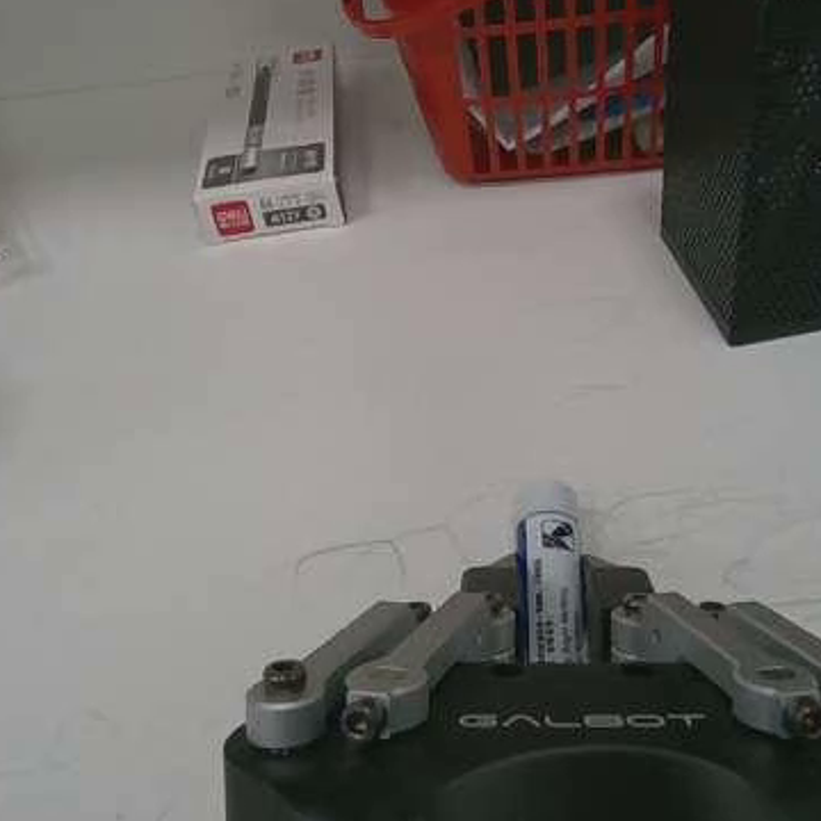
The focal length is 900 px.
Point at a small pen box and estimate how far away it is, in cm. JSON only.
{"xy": [270, 174], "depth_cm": 36.2}
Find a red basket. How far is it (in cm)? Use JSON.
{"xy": [541, 10], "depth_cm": 32.1}
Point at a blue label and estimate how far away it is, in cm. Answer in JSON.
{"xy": [546, 530], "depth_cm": 21.0}
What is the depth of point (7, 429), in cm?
29.3
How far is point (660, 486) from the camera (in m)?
0.252
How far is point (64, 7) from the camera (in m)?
0.476
